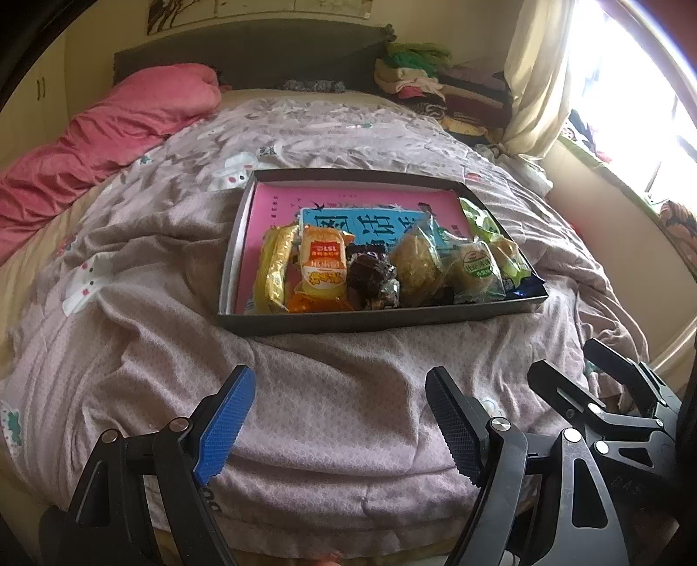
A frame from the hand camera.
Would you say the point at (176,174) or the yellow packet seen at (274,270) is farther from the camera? point at (176,174)
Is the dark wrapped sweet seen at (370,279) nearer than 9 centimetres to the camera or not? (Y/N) N
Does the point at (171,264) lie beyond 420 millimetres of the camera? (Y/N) N
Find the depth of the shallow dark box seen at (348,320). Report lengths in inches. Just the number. 7.3
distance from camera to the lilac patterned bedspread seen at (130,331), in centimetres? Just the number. 15.8
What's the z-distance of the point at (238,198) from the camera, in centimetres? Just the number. 29.4
